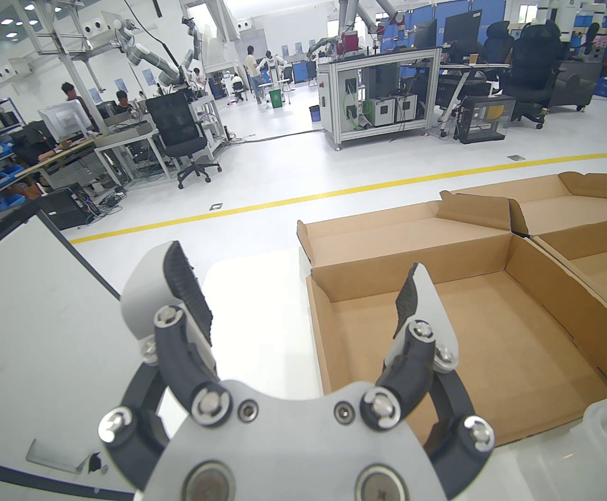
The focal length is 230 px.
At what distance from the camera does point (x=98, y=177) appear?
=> about 3.37m
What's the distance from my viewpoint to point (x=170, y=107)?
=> about 2.63m
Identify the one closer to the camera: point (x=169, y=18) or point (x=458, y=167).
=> point (x=458, y=167)
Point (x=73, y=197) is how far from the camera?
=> about 2.53m
